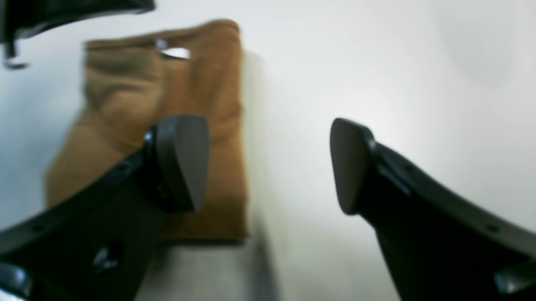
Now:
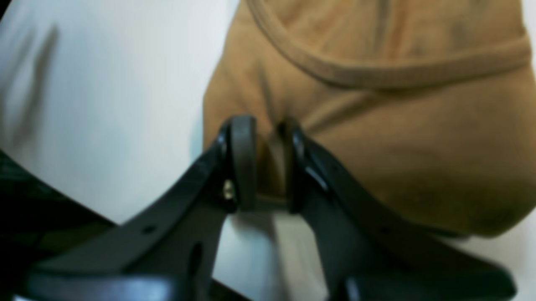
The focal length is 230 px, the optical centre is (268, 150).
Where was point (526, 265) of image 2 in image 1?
[270, 246]
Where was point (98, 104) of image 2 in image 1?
out of view
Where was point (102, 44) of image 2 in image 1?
out of view
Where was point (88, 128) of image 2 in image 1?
out of view
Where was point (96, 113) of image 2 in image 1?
out of view
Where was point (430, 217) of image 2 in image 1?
[210, 234]
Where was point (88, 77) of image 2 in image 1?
out of view
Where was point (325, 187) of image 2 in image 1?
on the gripper
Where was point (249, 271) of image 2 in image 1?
out of view
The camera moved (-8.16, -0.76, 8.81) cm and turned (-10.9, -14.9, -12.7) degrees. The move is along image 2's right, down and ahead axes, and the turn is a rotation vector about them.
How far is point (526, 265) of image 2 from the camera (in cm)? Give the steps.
Same point in image 1: (270, 246)
Lens distortion: too large to triangulate
Depth ≈ 10.3 cm
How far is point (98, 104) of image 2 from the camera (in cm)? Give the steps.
Same point in image 1: out of view, so can't triangulate
Depth ≈ 19.4 cm
